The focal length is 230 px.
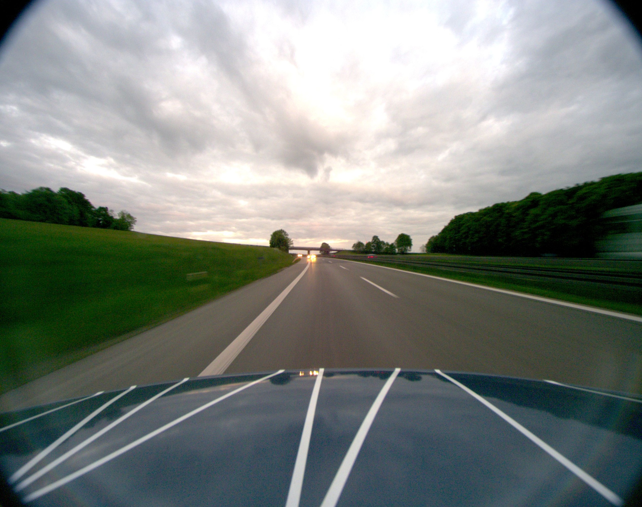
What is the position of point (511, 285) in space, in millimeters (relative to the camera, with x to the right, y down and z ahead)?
(7701, 1181, 9156)

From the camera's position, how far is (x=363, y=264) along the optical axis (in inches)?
1174

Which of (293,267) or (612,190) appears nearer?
(293,267)

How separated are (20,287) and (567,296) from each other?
14808 mm

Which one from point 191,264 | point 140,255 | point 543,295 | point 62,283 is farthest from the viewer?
point 191,264

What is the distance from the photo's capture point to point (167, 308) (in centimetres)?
652

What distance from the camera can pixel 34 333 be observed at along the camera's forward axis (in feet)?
13.1

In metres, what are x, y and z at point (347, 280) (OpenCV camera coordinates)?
(1.53, 1.47, 13.60)

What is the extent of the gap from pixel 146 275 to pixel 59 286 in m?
2.84

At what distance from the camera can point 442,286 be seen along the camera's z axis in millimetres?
10021

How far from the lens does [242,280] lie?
13204 mm

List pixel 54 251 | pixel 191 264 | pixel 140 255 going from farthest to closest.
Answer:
pixel 191 264 > pixel 140 255 > pixel 54 251

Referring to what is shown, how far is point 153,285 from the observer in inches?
332

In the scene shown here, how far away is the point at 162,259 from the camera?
456 inches

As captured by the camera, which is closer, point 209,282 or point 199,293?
point 199,293

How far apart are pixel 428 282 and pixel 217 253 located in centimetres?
1608

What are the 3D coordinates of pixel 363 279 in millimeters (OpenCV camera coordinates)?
(2479, 1405, 13437)

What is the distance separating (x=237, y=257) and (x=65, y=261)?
13.3 meters

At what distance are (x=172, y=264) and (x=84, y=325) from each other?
24.9ft

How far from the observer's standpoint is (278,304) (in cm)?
764

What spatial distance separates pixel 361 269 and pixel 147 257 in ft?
50.5

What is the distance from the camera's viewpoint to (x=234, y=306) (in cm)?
752

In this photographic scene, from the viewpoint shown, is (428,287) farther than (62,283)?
Yes
